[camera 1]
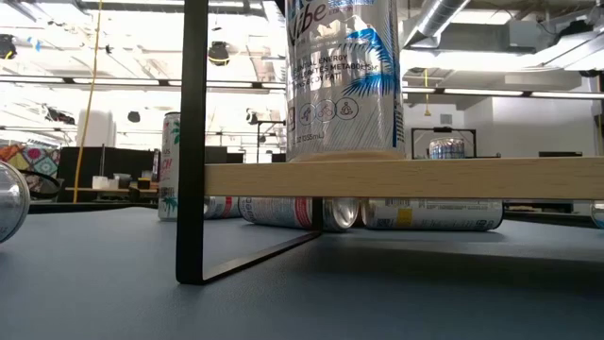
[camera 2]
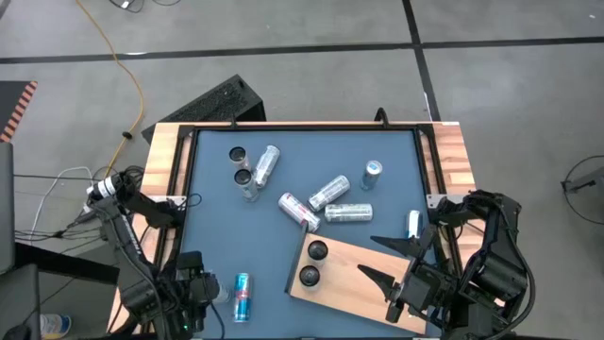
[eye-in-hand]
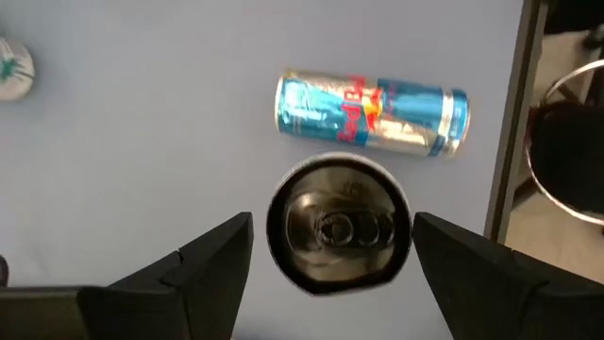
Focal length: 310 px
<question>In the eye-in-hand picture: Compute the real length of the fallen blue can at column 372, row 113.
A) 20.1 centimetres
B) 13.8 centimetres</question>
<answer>B</answer>
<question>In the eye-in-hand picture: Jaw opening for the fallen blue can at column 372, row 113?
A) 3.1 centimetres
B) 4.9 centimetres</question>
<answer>B</answer>
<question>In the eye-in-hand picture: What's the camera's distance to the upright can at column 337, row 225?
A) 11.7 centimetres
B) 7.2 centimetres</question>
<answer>A</answer>
